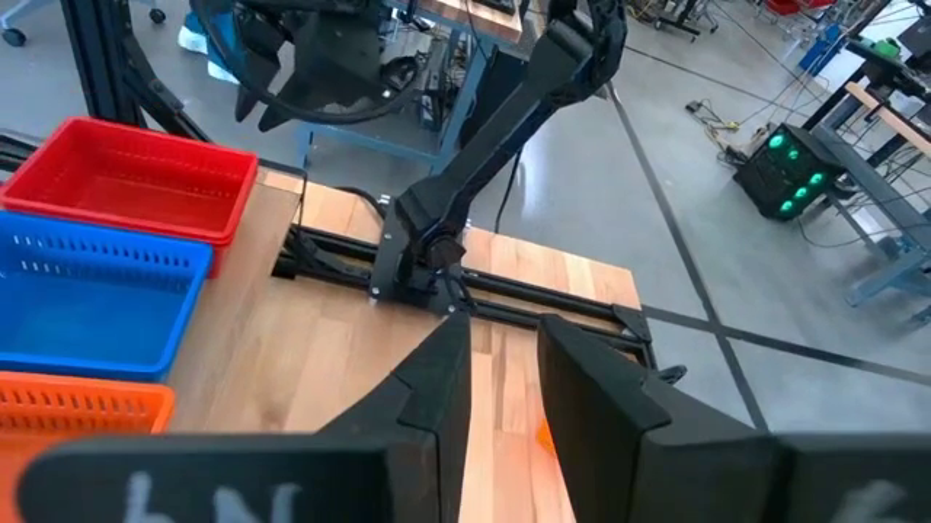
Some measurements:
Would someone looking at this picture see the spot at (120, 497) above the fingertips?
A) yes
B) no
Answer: B) no
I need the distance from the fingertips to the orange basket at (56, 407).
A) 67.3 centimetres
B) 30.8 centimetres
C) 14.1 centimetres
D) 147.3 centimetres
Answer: B) 30.8 centimetres
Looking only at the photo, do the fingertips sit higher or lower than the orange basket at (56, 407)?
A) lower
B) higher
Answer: B) higher
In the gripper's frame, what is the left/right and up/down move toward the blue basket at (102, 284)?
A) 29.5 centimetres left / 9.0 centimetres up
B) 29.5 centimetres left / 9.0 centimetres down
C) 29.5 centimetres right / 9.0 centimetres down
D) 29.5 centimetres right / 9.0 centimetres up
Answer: B) 29.5 centimetres left / 9.0 centimetres down
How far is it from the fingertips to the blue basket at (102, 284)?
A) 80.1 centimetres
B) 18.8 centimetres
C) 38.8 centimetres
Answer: C) 38.8 centimetres
